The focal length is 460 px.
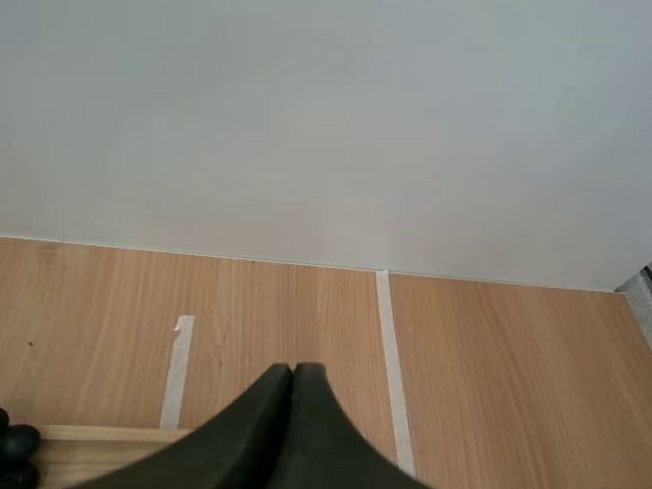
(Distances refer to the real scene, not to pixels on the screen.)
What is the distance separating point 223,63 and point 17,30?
0.102 m

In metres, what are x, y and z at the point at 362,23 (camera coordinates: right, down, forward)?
(0.019, -0.116, 0.241)

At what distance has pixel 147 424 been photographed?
0.307 metres

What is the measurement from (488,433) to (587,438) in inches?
3.53

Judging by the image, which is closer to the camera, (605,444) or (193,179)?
(193,179)

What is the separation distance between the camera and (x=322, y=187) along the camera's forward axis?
0.337 metres

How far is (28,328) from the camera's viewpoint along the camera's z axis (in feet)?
1.091

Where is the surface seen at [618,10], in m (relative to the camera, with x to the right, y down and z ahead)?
(0.155, -0.124, 0.237)

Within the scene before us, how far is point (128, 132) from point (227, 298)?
148mm

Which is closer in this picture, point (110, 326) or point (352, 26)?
point (352, 26)

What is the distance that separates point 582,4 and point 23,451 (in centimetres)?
38.2

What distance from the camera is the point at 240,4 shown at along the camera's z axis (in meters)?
0.233

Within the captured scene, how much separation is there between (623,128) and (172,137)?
29.7 cm

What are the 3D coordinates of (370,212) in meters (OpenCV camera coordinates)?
(0.036, -0.025, 0.361)

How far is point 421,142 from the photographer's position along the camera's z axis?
30.6cm

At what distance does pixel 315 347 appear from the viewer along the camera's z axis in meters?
0.364

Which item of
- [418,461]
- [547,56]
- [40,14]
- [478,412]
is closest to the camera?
[40,14]

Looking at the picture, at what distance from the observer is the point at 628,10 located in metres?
0.237

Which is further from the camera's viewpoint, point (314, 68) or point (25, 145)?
point (25, 145)

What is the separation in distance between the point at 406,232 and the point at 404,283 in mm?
61

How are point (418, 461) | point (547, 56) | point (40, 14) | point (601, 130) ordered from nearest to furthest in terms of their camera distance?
point (40, 14), point (547, 56), point (601, 130), point (418, 461)

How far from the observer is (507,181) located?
0.336 metres

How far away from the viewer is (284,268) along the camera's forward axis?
15.98 inches
